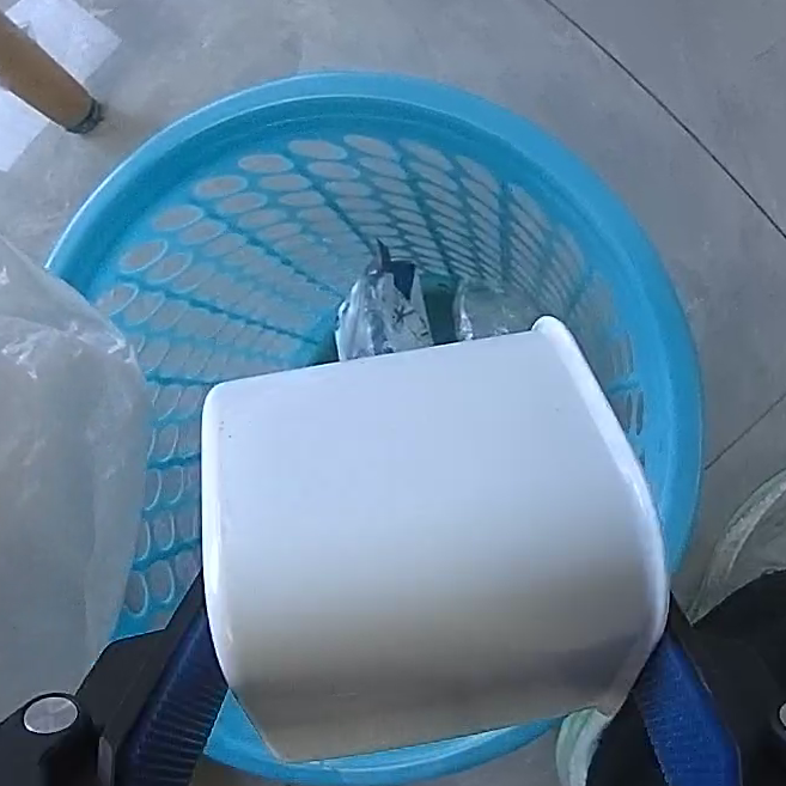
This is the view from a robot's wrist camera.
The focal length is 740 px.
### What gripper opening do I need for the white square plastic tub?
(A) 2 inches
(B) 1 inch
(A)

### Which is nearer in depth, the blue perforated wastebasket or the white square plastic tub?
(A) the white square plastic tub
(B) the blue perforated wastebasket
(A)

